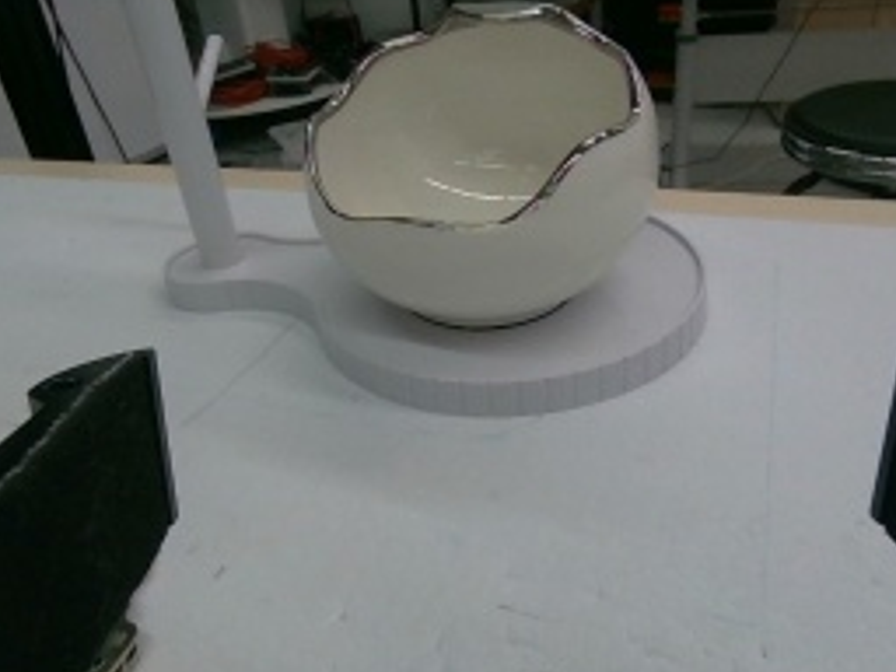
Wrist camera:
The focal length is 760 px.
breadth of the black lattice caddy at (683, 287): not in the image
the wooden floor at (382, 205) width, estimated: no wooden floor in view
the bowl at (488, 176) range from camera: 34.4 centimeters
